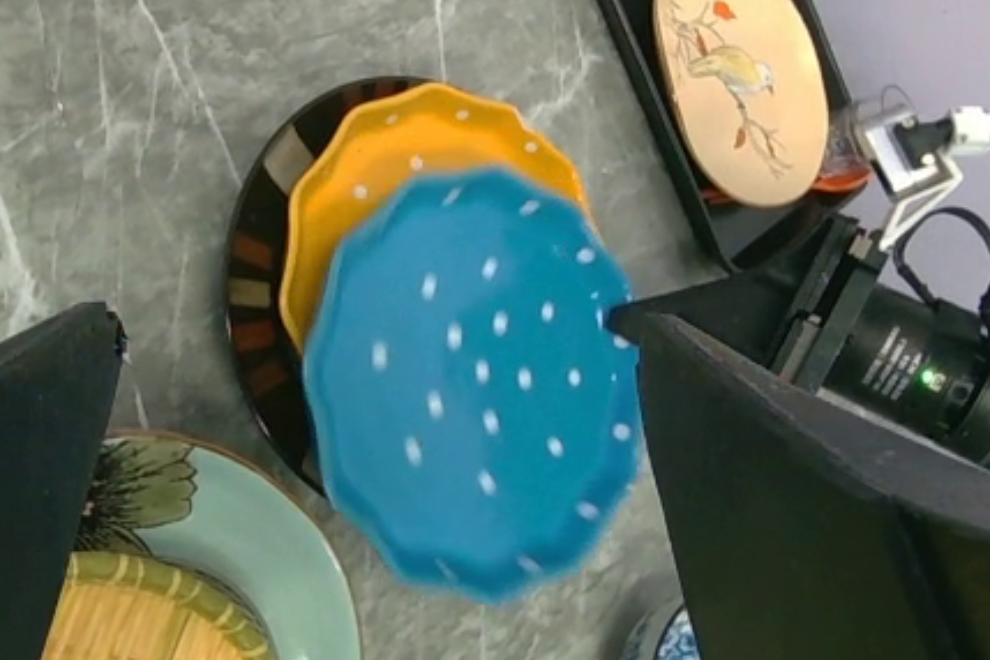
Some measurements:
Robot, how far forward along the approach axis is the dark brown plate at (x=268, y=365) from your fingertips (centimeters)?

To be level with the dark brown plate at (x=268, y=365), the gripper must still advance 12 cm.

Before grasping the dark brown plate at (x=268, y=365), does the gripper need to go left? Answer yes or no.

Yes.

